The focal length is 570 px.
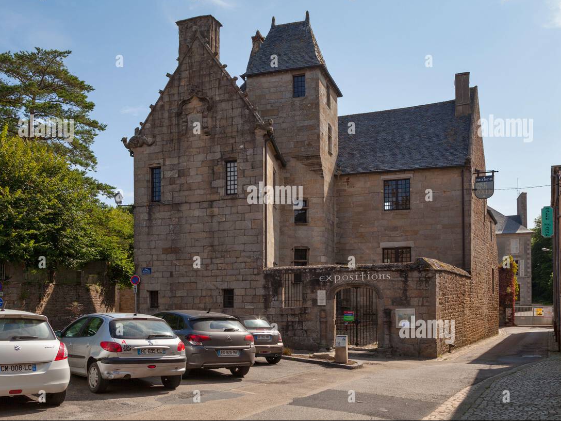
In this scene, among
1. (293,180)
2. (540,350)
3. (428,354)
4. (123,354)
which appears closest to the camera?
(123,354)

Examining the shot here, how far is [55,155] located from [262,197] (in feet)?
56.5

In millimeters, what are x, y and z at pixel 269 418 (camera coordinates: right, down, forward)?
(-167, 3132, 8527)

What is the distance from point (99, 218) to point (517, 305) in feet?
141

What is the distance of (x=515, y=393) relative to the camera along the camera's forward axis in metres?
10.9

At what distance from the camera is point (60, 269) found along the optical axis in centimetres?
3172

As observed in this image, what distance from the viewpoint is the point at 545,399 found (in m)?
10.2

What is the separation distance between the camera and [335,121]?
30.7 meters

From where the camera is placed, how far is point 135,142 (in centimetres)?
2652

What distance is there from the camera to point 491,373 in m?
14.9

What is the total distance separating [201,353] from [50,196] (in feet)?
63.1

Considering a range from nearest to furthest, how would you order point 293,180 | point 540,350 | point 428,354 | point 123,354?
point 123,354, point 428,354, point 540,350, point 293,180

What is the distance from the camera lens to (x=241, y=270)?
23791 mm

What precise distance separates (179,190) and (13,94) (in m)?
16.9

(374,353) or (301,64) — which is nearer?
(374,353)

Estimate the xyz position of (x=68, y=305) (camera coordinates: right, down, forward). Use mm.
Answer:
(-12020, 5359, 32080)

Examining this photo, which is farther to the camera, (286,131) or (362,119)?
(362,119)

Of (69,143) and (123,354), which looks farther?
(69,143)

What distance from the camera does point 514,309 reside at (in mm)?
50260

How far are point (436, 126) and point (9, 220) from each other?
72.1ft

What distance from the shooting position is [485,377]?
1403cm

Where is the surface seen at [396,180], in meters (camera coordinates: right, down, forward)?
(5.87, -1.49, 28.84)

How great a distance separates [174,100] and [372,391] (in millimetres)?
18196
